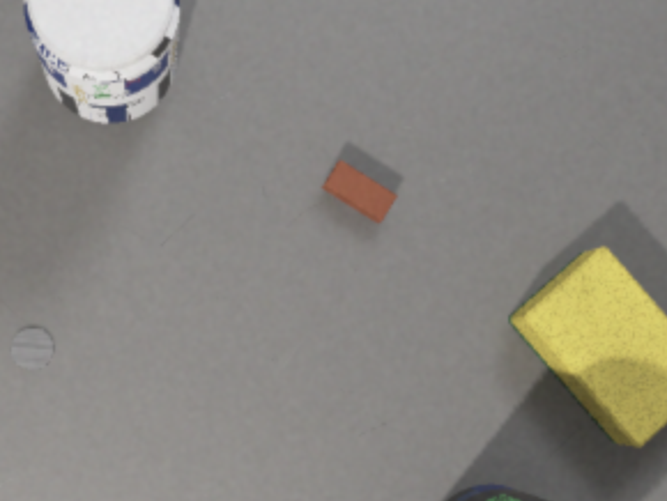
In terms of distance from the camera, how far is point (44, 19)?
22.65 inches

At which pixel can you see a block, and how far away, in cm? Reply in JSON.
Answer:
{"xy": [359, 191], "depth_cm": 70.9}

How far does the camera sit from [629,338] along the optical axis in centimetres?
70.1

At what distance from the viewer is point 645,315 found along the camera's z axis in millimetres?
703

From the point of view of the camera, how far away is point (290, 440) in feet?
2.311

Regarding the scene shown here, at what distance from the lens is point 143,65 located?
0.599m

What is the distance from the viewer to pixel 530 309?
27.53 inches

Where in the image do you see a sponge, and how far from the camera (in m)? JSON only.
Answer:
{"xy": [612, 348], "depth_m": 0.699}

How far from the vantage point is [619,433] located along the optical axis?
0.703 metres

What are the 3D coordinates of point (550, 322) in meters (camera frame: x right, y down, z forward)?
(0.123, 0.041, 0.695)

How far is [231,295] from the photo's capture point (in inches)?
27.84

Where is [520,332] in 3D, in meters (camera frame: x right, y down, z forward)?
(0.111, 0.048, 0.722)
